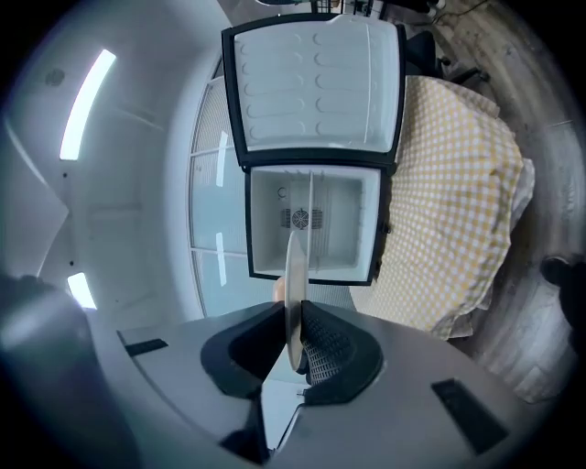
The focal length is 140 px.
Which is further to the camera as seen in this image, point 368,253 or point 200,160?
point 200,160

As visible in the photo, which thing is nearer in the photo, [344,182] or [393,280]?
[393,280]

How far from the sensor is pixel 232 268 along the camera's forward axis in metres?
1.39

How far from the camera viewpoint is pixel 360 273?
0.48 metres

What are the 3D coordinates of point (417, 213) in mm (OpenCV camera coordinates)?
(296, -48, 265)

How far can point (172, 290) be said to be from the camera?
1596 millimetres

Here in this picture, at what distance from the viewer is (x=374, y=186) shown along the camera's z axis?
0.40 m

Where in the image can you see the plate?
[296,275]

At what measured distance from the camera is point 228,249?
136.4 centimetres

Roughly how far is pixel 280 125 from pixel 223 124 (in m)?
1.47

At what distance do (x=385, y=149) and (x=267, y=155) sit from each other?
30.7 cm

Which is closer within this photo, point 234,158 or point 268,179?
point 268,179

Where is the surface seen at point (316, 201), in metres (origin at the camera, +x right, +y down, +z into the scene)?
(0.104, -0.146, 0.621)

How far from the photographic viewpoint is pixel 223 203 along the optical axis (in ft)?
4.27

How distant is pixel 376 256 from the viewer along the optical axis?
425 millimetres

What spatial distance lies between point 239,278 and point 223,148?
54.74 inches

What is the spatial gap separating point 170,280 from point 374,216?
247.4cm

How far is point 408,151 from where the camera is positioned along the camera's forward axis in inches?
10.68
